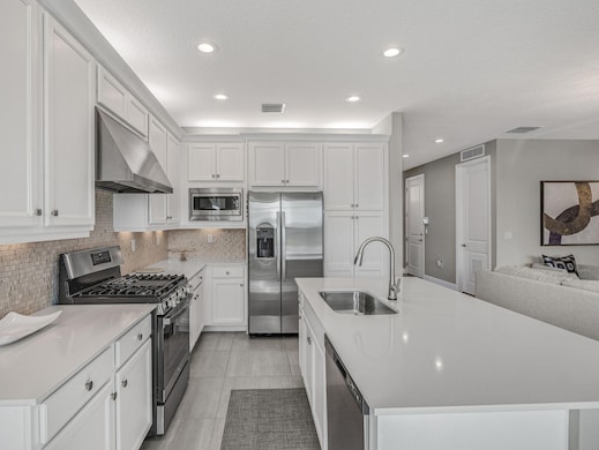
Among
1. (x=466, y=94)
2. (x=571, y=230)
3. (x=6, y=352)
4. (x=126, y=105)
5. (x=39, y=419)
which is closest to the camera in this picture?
(x=39, y=419)

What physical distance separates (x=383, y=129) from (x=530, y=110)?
169cm

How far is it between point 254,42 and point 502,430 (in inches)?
98.6

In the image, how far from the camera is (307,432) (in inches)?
89.5

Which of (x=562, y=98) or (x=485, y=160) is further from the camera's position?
(x=485, y=160)

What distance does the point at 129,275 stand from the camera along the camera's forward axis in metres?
2.90

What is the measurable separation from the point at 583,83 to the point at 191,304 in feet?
14.2

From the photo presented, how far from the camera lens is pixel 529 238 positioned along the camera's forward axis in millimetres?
5817

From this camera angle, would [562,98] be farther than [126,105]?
Yes

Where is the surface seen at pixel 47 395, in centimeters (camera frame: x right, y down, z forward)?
(-80, 54, 102)

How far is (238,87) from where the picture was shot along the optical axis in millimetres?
3166

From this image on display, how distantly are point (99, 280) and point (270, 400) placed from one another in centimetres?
161

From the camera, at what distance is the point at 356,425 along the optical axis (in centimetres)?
122

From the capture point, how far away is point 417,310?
77.8 inches

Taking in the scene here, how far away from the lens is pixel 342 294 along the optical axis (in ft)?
8.25

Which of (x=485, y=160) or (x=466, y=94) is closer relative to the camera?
(x=466, y=94)

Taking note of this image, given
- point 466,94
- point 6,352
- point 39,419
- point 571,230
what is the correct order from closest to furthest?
point 39,419, point 6,352, point 466,94, point 571,230

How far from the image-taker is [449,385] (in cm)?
110

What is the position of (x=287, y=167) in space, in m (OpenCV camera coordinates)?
(-0.16, -0.73, 4.24)

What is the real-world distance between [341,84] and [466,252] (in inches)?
188

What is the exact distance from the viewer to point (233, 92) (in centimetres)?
331

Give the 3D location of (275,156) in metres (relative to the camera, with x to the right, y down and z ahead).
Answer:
(-0.32, -0.88, 4.23)

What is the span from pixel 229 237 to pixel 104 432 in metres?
3.25
